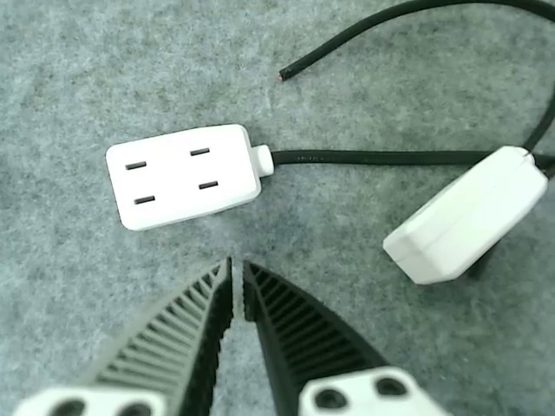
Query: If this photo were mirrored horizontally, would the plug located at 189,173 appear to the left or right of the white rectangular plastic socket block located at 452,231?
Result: right
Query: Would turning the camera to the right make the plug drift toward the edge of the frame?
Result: yes
